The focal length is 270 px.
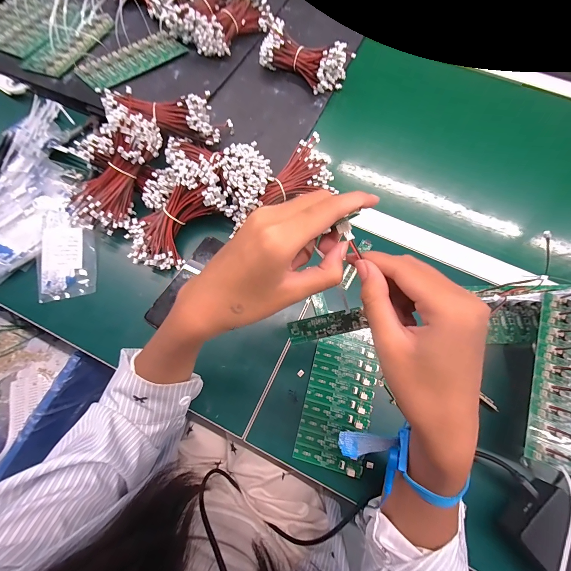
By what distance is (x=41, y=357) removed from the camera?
0.64 m

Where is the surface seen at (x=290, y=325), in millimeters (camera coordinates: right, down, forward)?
(5, 39, 267)

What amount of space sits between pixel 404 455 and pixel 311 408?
0.513 feet

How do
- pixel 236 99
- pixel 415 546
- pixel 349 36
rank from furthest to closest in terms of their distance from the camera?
pixel 349 36 > pixel 236 99 > pixel 415 546

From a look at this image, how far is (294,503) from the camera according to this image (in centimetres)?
40.9

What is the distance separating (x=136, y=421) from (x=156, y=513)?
8.0 centimetres

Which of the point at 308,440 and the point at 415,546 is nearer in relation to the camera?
the point at 415,546

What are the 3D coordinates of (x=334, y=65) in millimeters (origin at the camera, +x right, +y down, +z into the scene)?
(87, -391, 485)

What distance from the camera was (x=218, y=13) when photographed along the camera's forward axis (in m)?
0.52

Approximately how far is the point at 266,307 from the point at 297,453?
254 millimetres

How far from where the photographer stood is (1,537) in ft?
0.57

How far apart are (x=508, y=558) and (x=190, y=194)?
0.59 metres

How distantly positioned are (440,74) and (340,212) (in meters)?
0.68

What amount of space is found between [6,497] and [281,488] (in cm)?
33.1

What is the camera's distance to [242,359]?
0.38 m

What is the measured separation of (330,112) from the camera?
56.7cm

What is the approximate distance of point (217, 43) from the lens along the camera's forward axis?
0.51m

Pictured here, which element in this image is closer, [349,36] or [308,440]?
[308,440]

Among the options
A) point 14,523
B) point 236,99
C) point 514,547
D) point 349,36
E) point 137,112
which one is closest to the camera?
point 14,523

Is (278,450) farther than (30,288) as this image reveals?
No

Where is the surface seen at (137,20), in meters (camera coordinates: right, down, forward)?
(-0.311, -0.558, 0.574)

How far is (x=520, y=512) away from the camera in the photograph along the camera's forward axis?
0.988ft

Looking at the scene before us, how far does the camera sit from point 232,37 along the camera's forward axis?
21.25 inches
